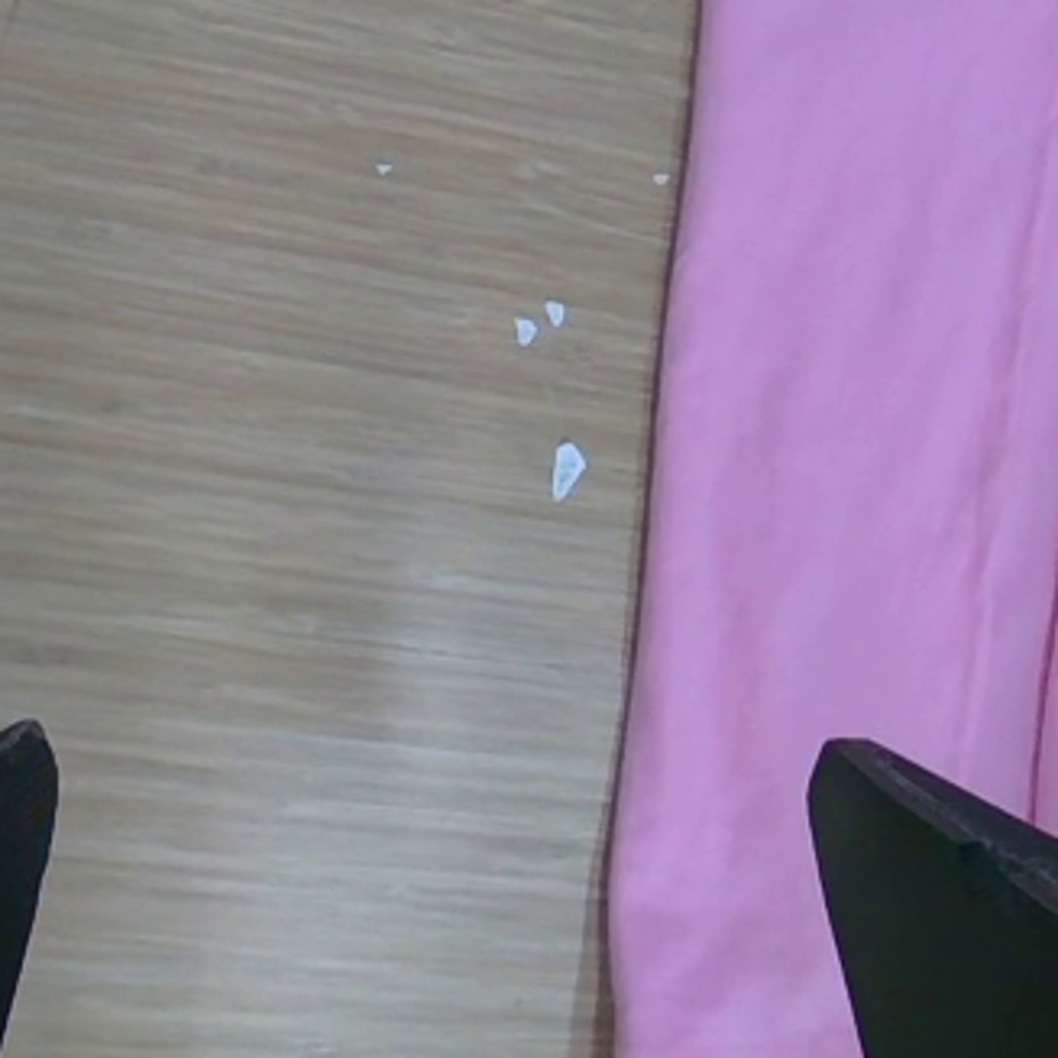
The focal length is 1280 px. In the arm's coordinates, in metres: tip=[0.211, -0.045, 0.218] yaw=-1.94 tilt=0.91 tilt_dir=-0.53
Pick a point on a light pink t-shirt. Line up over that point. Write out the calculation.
Light pink t-shirt: at (988, 308)
Going straight down, the gripper lands at: (296, 680)
Offset right in the picture ~ 0.212 m
Offset up in the picture ~ 0.114 m
Picture right, in the arm's axes = (cos(yaw), sin(yaw)) = (cos(-1.94), sin(-1.94)) = (-0.361, -0.933)
Picture up, in the arm's axes = (-sin(yaw), cos(yaw)) = (0.933, -0.361)
Move = offset right * picture right + offset up * picture up = 0.212 * (-0.361, -0.933) + 0.114 * (0.933, -0.361) = (0.030, -0.239) m
Goal = tip + move = (0.211, -0.045) + (0.030, -0.239) = (0.241, -0.284) m
Length of the move = sqrt(0.030**2 + (-0.239)**2) = 0.241 m
Lined up already (within 0.02 m)? 0.241 >= 0.02, so no
